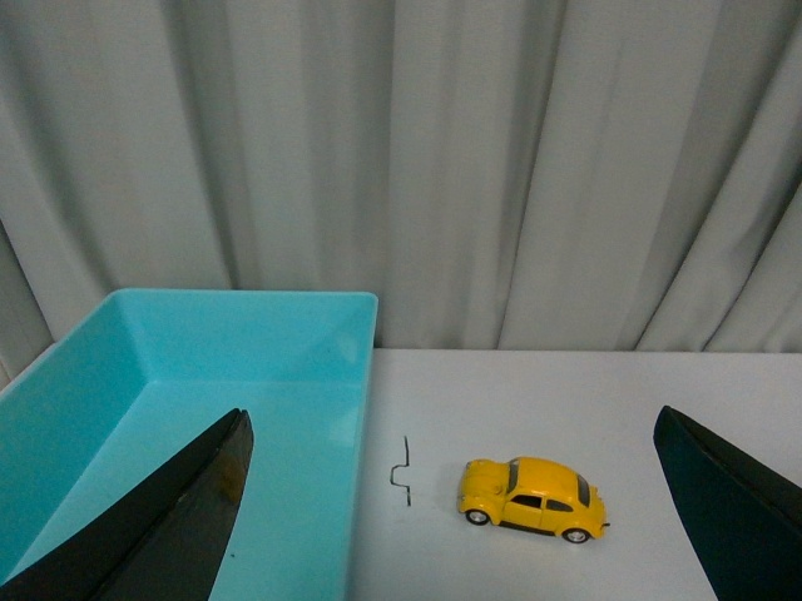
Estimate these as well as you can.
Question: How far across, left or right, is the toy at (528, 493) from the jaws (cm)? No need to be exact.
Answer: 8 centimeters to the right

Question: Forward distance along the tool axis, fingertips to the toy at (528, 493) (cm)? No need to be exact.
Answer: About 16 centimeters

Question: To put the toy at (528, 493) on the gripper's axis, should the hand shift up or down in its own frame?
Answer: Down

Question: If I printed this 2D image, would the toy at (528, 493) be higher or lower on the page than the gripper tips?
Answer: Lower

